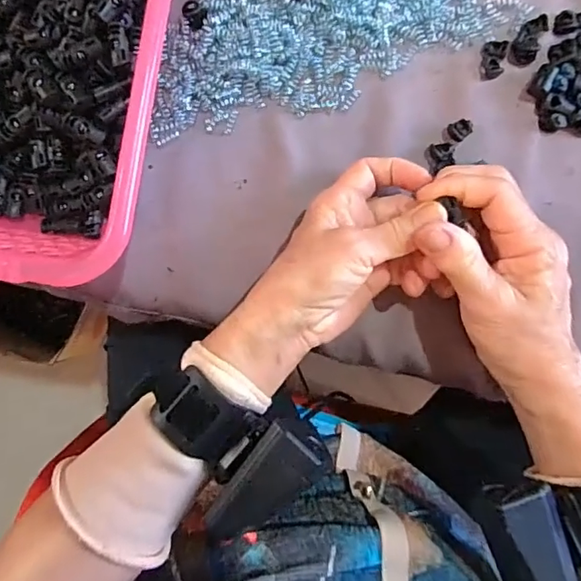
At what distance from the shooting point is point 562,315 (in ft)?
0.91

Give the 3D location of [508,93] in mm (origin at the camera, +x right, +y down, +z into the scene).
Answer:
(138, -130, 331)

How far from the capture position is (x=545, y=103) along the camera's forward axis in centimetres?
32.6

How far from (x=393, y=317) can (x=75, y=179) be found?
0.22 m

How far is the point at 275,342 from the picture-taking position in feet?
0.92

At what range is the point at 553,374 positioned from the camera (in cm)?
27.8

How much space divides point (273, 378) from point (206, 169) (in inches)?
5.54

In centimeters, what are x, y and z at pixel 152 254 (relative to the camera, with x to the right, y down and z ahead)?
(-9.3, -2.6, 32.7)

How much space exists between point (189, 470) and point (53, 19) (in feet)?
0.91

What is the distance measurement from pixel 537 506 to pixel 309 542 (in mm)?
119

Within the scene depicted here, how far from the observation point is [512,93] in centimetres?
33.2

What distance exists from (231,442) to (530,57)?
11.73 inches

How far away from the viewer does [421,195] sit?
28.9 centimetres

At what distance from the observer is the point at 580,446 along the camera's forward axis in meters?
0.29

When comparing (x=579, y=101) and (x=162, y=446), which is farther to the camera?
(x=579, y=101)

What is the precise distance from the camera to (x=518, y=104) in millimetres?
333

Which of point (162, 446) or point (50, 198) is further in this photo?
point (50, 198)

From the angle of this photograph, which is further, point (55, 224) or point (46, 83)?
point (55, 224)

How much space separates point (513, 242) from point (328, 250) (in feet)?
0.31

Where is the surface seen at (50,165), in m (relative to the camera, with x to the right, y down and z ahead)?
(-0.158, -0.083, 0.308)

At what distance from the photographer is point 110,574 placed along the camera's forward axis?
27.9cm
